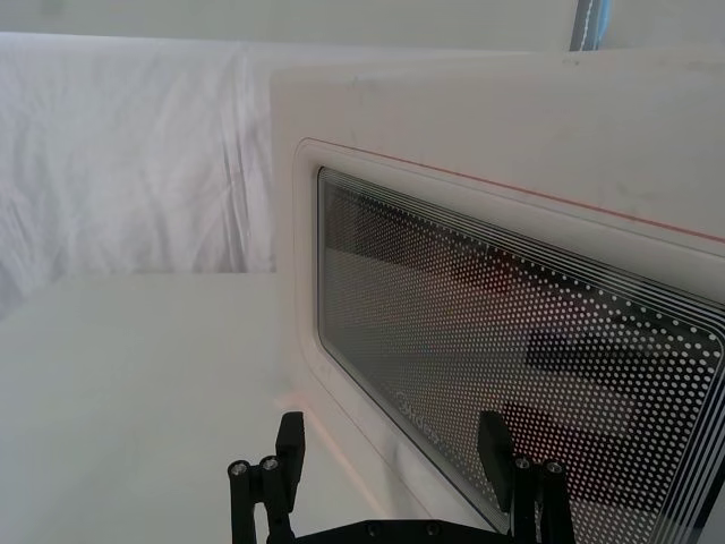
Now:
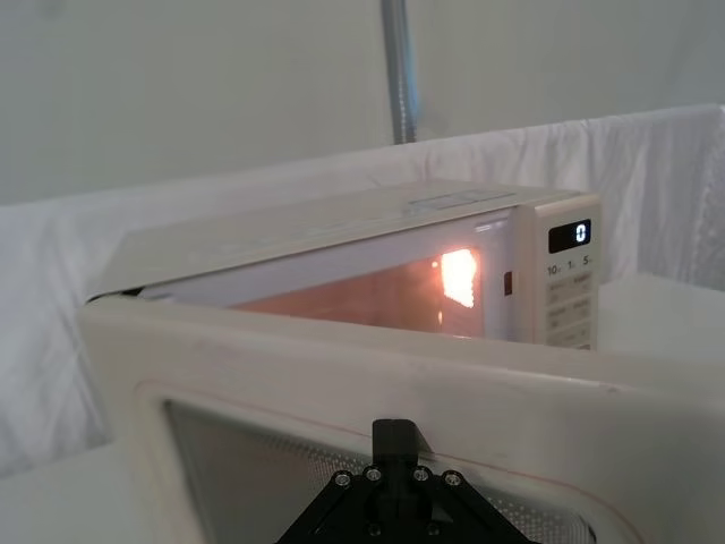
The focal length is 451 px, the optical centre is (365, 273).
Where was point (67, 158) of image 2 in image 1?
[250, 23]
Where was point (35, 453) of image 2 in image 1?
[180, 268]
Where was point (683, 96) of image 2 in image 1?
out of view
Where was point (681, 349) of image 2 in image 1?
out of view
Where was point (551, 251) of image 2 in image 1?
out of view
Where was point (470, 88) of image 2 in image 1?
[675, 16]
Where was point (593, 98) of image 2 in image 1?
out of view
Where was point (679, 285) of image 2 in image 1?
out of view
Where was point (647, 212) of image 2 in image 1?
out of view
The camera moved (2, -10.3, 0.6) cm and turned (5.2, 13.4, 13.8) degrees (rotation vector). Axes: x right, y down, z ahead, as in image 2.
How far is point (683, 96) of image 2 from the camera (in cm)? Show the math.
Same point in image 1: out of view, so can't triangulate
Estimated depth ≈ 125.4 cm
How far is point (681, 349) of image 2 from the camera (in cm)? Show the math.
Same point in image 1: out of view, so can't triangulate
Estimated depth ≈ 61.9 cm
